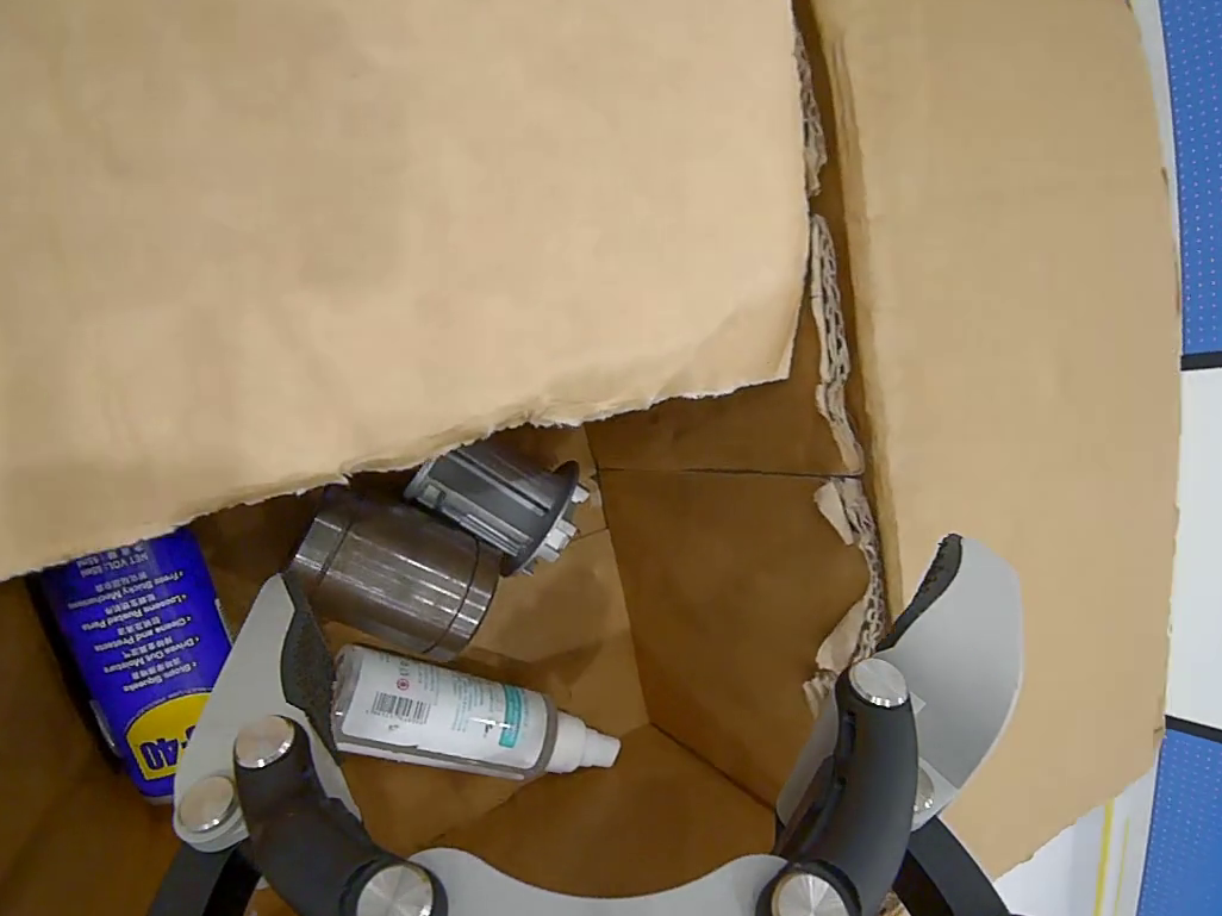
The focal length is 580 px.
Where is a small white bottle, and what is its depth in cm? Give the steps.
Location: (455, 724)
Edges: (466, 772), (482, 678)
Apparent span = sqrt((482 - 466)^2 + (772 - 678)^2) = 95 px
Actual span ≈ 3.8 cm
Distance = focal length * actual span / apparent span = 580 * 3.8 / 95 = 23.2 cm
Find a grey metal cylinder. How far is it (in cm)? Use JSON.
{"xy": [400, 575], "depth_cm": 20.3}
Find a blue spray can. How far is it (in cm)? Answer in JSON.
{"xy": [151, 671], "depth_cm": 17.7}
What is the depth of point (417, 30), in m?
0.095
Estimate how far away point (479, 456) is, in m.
0.218
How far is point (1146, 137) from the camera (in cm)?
15.2
